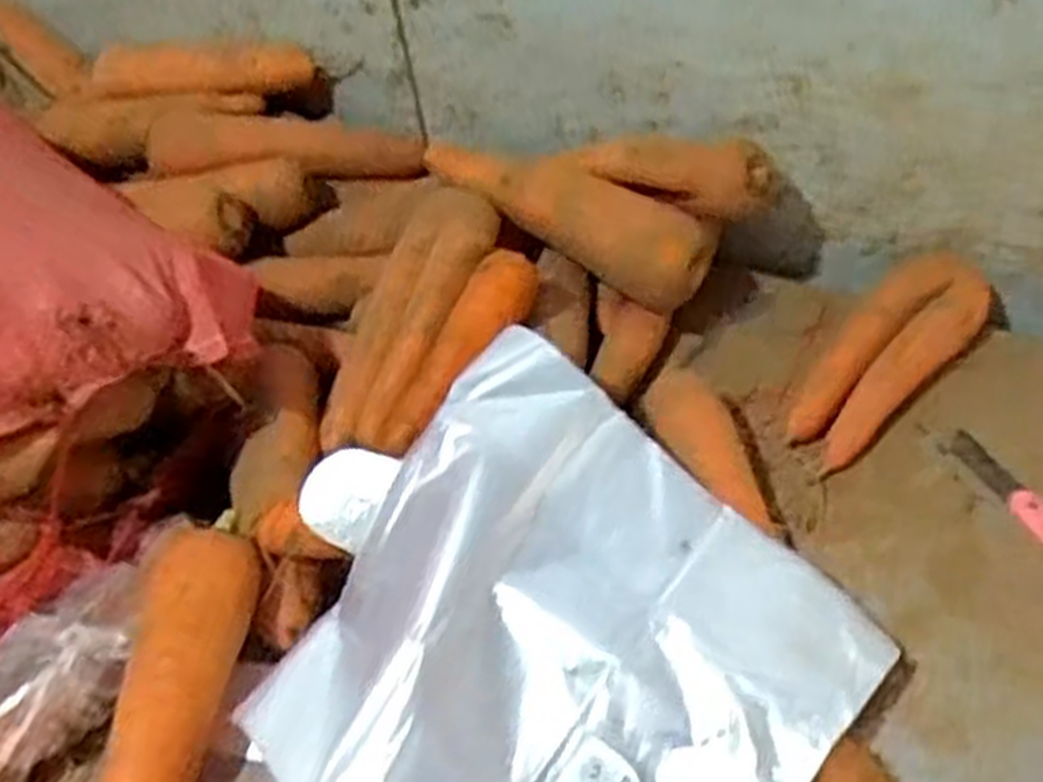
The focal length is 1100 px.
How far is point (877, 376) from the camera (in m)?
0.708
